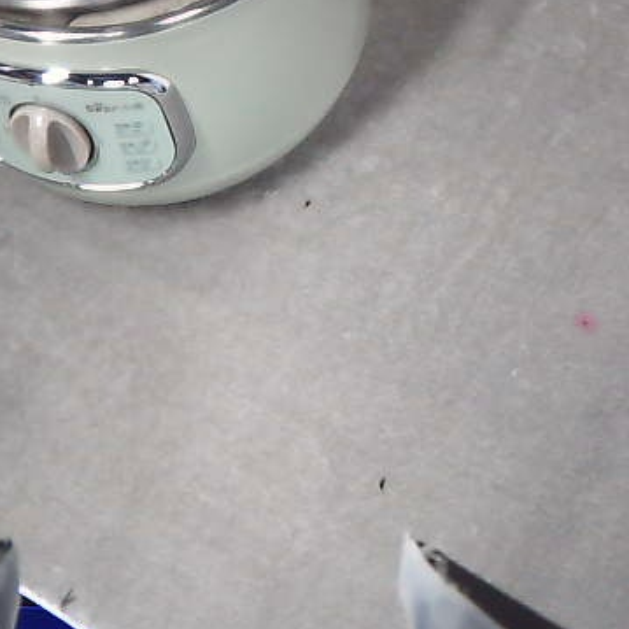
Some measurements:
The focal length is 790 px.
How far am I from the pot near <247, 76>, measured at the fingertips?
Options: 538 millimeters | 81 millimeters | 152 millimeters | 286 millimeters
286 millimeters
